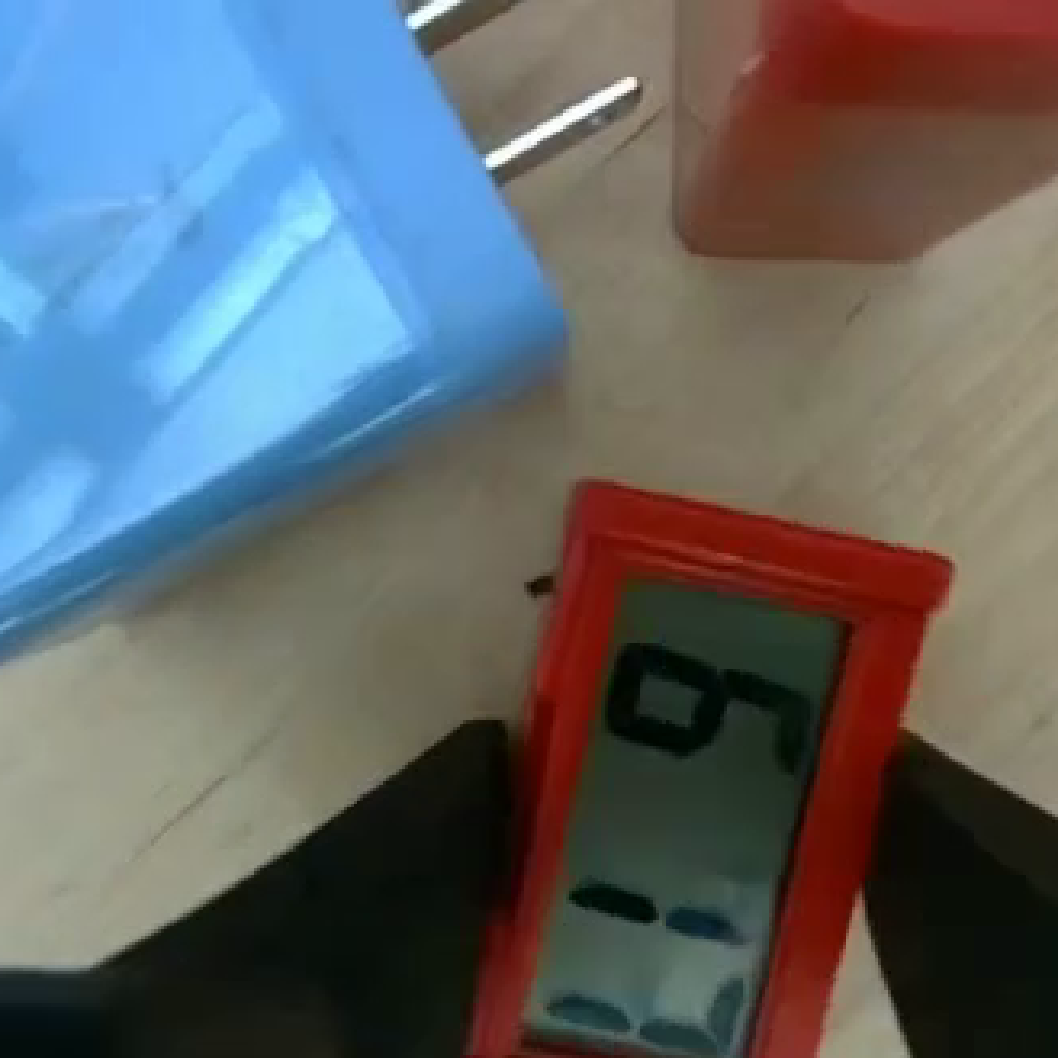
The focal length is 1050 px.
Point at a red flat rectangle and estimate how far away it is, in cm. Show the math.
Position in the image: (696, 805)
Endpoints: (520, 800), (865, 876)
Span in the image = √((865 − 520)² + (876 − 800)²) = 353 px
Real span ≈ 3.2 cm
Depth = focal length × real span / span in the image = 1050 × 3.2 / 353 = 9.5 cm
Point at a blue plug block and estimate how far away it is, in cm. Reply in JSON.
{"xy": [114, 307], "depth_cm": 6.7}
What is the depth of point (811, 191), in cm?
7.2
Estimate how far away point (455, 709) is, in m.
0.099
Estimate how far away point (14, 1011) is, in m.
0.035
